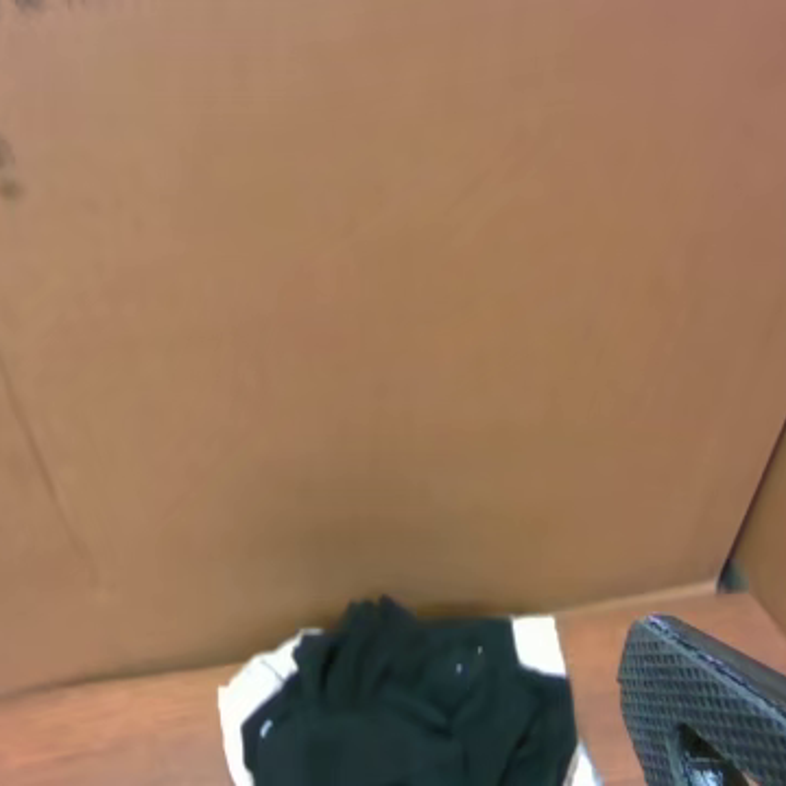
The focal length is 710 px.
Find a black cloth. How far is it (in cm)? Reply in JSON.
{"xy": [409, 708], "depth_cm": 55.7}
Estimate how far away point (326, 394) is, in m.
0.57
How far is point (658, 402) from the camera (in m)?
0.63
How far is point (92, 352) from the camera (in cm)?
51.1
